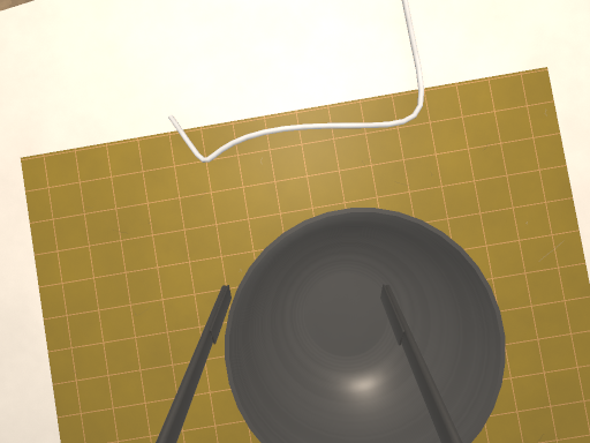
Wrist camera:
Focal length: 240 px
Question: sideways and vertical correction to aim the gripper at point (569,4) in centimetres? No need to be exact.
Answer: In the plane at right angles to the fingers, the tool must move to align with point (569,4) by 25 cm to the right and 19 cm up.

Question: What is the separation between the fingertips and the bowl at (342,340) in centimetres? No need to be exact.
Answer: The bowl is located 9 cm from the end effector's fingertips.

Question: Is the gripper more to the left than point (249,84) is?
Answer: No

